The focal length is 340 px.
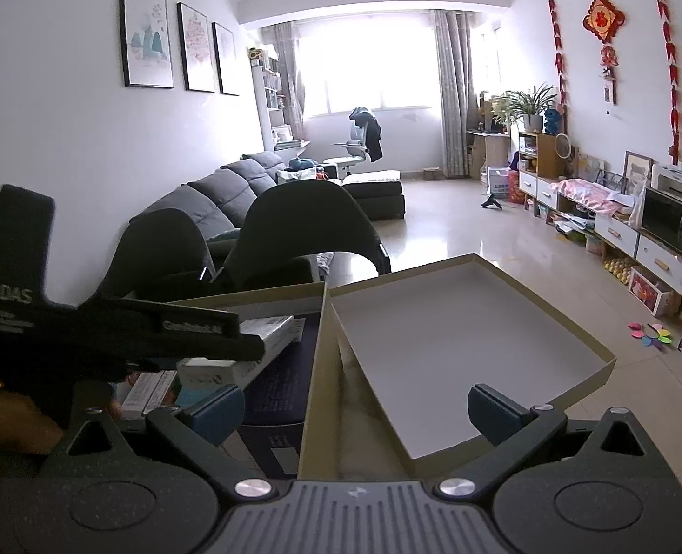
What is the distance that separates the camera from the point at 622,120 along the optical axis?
1.634 meters

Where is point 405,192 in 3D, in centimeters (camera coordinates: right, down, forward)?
(73.4, -97.8, 391.1)

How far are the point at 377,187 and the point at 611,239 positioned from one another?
1.994 meters

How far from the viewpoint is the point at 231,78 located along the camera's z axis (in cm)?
263.6

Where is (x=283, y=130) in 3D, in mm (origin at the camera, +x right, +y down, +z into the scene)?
(-712, -1798, 3990)

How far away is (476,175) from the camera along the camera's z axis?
4.156 metres

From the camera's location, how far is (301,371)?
0.904 ft

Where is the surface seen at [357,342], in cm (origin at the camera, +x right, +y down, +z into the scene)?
(1.9, 7.9, 41.7)

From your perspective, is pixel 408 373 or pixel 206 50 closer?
pixel 408 373

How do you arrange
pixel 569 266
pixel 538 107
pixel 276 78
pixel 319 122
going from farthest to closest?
pixel 319 122 → pixel 276 78 → pixel 538 107 → pixel 569 266

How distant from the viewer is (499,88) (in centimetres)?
348.0

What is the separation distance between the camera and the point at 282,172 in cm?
299.2

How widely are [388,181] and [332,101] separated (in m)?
1.909

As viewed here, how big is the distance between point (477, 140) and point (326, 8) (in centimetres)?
245.0

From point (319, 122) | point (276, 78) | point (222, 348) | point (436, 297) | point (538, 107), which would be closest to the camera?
point (222, 348)

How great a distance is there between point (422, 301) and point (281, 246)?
2.317 ft

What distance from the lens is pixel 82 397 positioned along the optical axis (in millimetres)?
137

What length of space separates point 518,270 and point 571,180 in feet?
3.379

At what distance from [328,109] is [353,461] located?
15.007ft

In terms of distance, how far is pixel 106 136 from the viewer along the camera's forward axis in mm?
1141

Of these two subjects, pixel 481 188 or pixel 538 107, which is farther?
pixel 481 188

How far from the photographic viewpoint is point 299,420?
0.229 m

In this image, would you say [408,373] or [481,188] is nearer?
[408,373]
